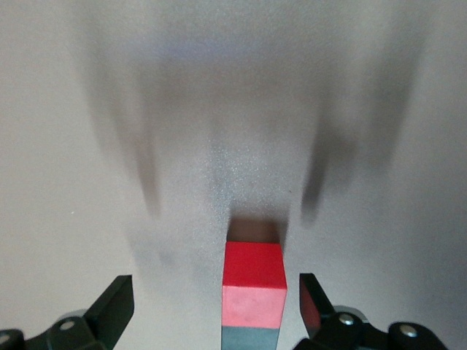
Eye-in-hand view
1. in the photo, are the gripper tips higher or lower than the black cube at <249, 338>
higher
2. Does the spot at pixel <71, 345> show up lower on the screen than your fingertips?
yes
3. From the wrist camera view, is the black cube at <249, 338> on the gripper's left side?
no
